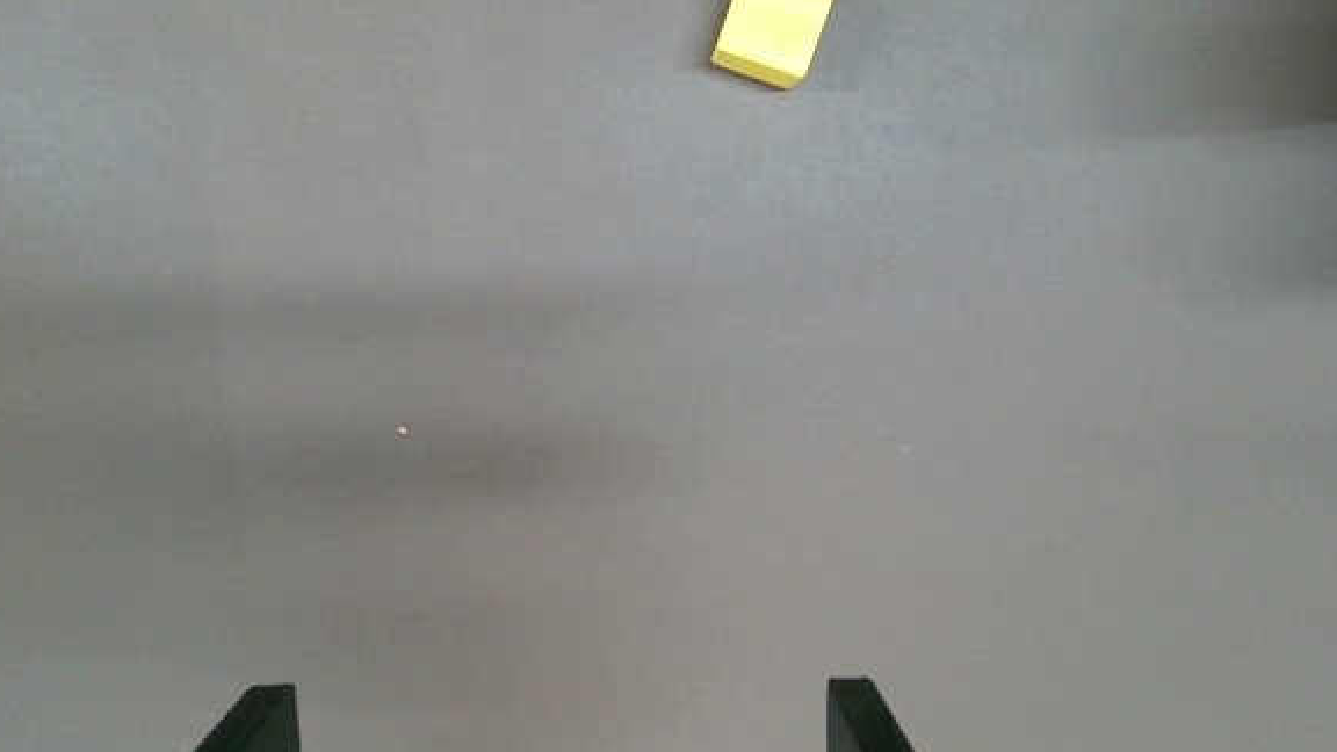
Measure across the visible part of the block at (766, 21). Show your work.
Physical size ≈ 5.0 cm
Endpoints: (728, 8), (819, 41)
Size in the image = √((819 - 728)² + (41 - 8)²) = 97 px
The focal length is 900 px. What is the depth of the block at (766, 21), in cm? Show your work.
Distance from the camera = focal length × physical size / size in the image = 900 × 5.0 / 97 = 46.4 cm
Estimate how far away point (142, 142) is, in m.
0.527
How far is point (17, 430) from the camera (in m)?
0.563
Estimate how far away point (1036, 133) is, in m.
0.509
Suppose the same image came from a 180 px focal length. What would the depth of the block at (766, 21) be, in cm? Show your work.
Distance from the camera = focal length × physical size / size in the image = 180 × 5.0 / 97 = 9.3 cm
